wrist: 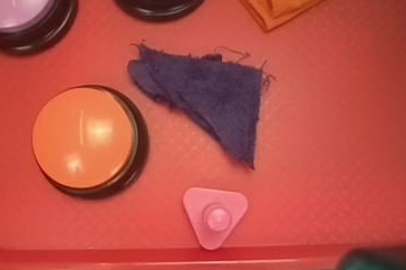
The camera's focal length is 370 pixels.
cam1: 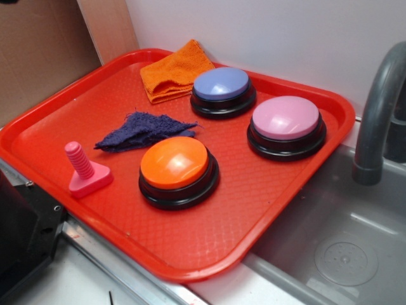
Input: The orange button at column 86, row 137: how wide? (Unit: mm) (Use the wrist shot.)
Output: 76
